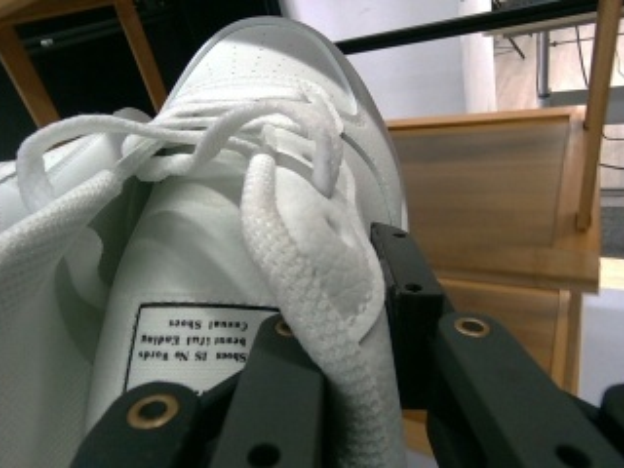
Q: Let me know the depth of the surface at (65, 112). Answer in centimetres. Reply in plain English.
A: The camera is separated from the surface at (65, 112) by 128.1 centimetres.
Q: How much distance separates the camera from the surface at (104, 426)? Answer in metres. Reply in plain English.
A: Measured from the camera, the surface at (104, 426) is 0.054 metres away.
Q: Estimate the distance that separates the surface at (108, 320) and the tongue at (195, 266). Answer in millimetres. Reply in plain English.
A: The distance of the surface at (108, 320) from the tongue at (195, 266) is about 22 millimetres.
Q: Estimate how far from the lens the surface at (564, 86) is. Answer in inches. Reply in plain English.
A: The surface at (564, 86) appears at a camera distance of 62.8 inches.
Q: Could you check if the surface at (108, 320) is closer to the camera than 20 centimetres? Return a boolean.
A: True
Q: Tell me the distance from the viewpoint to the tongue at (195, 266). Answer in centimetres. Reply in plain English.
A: Along the camera's viewing axis, the tongue at (195, 266) is 9.4 centimetres out.
